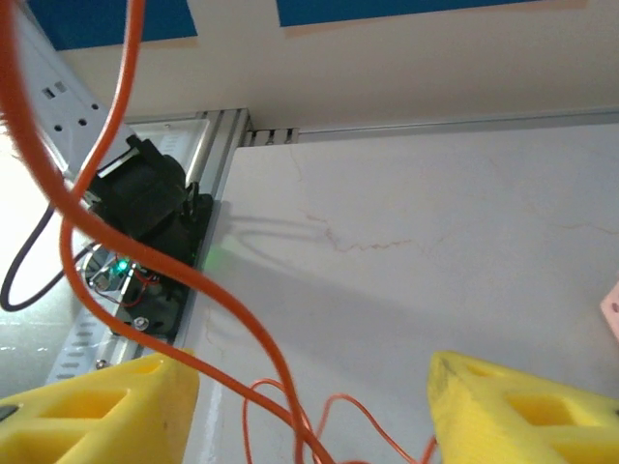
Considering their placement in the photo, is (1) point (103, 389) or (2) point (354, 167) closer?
(1) point (103, 389)

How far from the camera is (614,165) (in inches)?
18.08

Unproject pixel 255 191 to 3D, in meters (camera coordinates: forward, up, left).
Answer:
(0.503, 0.053, 0.068)

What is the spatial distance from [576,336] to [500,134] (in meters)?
0.298

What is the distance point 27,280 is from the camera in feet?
1.471

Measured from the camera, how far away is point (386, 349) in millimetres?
344

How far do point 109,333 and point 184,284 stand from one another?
88mm

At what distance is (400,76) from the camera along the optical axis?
0.583 meters

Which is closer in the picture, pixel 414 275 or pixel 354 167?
pixel 414 275

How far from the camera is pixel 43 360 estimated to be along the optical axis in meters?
0.379

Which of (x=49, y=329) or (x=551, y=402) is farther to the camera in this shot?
(x=49, y=329)

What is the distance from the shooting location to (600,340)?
32.7cm

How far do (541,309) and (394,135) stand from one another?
0.307 m

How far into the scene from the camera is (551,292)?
0.361m

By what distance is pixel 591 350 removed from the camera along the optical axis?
1.057ft

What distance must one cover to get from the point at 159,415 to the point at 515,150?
21.33 inches

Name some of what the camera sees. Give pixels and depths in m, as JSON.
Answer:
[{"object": "aluminium rail", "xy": [208, 156], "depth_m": 0.567}]

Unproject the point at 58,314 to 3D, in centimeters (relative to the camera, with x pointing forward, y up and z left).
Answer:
(41.3, -9.1, 27.3)
